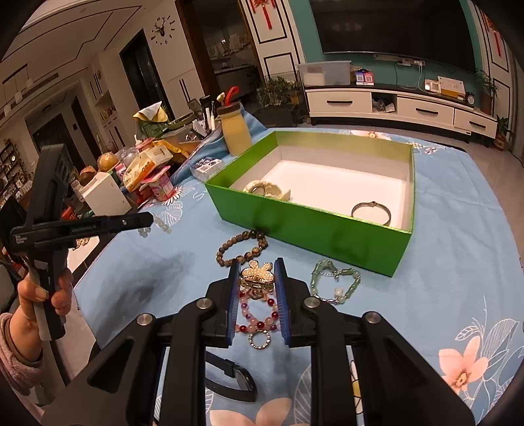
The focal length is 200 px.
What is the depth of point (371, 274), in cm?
19.8
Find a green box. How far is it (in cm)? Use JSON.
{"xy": [366, 244], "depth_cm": 18.0}
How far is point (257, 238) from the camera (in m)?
0.282
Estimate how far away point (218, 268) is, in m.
0.264
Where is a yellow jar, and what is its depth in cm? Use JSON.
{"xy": [237, 136], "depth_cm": 50.3}
